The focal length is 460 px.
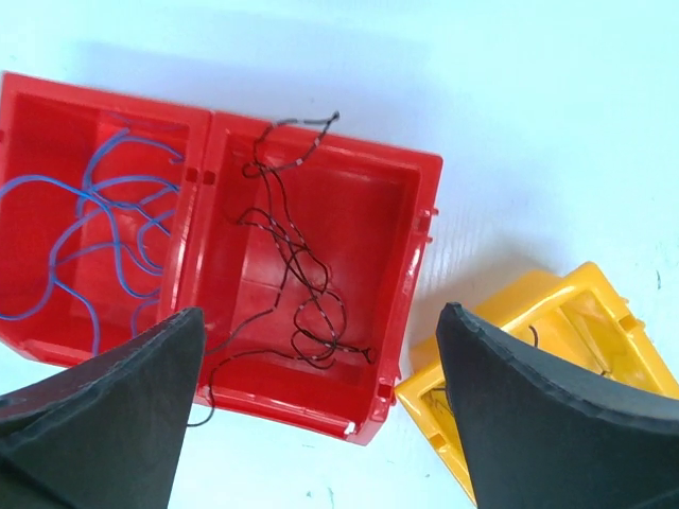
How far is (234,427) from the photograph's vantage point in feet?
1.07

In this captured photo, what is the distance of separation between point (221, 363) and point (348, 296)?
0.10m

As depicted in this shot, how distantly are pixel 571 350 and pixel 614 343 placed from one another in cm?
5.5

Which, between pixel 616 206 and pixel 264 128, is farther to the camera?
pixel 616 206

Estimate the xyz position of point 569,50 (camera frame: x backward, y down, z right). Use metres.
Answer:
(-0.291, -0.129, 0.144)

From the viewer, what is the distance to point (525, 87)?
0.967 feet

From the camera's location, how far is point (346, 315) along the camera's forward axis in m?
0.31

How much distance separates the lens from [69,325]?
30.5cm

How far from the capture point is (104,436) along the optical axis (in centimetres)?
8.0

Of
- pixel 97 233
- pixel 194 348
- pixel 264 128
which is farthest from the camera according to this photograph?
pixel 97 233

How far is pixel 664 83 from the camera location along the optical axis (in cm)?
29.0

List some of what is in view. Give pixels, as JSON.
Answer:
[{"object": "yellow bin", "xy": [563, 318]}]

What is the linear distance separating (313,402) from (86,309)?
0.18 meters

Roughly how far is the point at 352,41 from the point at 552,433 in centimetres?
28.0

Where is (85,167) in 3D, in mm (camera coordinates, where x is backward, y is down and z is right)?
(-309, -61, -178)

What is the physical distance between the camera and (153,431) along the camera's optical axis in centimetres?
10.2

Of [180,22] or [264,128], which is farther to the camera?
[180,22]

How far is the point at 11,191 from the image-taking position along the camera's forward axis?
0.804ft
